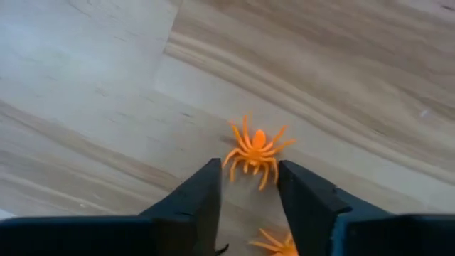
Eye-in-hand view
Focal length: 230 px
Getting the fingertips onto the orange spider at (254, 151) requires moving 1 mm to the left, 10 mm up and 2 mm back.
